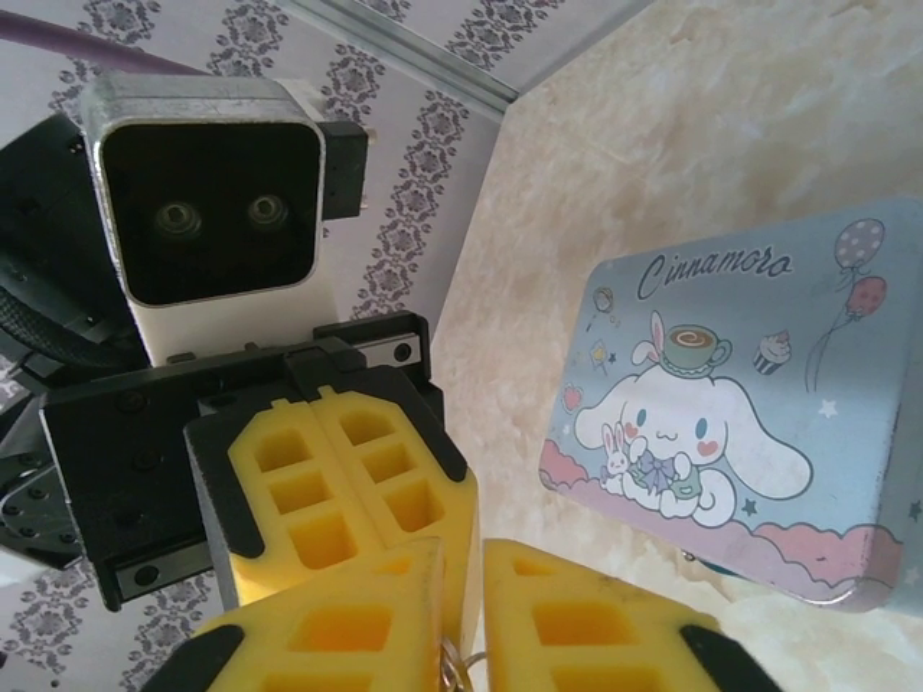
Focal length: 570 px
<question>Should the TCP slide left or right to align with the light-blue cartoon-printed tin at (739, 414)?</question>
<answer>right</answer>
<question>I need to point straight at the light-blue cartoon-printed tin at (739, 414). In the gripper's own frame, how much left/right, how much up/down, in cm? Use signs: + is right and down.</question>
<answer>[10.1, 3.8]</answer>
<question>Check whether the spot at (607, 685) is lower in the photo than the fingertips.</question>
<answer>yes</answer>
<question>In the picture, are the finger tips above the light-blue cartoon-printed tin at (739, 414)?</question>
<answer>no</answer>
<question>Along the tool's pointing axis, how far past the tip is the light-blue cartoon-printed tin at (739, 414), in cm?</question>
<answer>10.7</answer>
